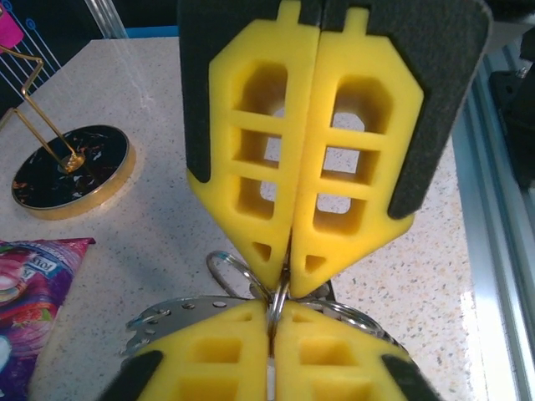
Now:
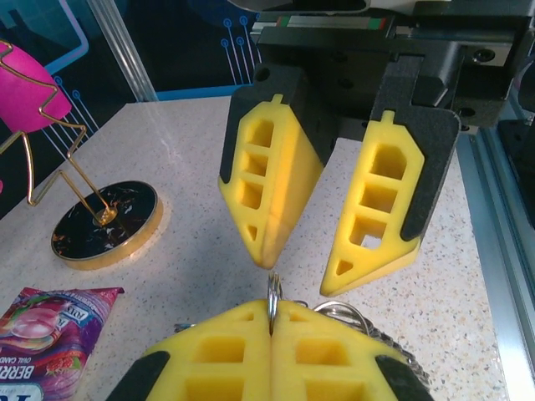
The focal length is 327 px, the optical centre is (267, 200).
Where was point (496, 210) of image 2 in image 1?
[482, 164]
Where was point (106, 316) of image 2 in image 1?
[77, 267]
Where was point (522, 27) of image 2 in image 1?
moved
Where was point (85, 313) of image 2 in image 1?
[53, 264]
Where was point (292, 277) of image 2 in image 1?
hidden
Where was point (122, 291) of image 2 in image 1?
[93, 242]
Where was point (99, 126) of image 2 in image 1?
[60, 64]
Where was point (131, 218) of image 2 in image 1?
[101, 165]
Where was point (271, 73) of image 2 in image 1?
moved
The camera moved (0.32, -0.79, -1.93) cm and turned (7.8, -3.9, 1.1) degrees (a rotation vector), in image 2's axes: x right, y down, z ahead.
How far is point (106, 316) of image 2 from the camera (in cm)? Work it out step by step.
In image 1: (77, 267)
Lens distortion: small
Corrected for the turn = (77, 267) rotated by (-7.8, 3.9, -1.1) degrees = (101, 315)
Parallax in x = 101 - 106 = -5 px, too small to triangulate
Depth by eye ≈ 35.1 cm
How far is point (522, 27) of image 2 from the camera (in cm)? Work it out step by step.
In image 1: it moved, so can't triangulate
Depth by eye ≈ 9.3 cm
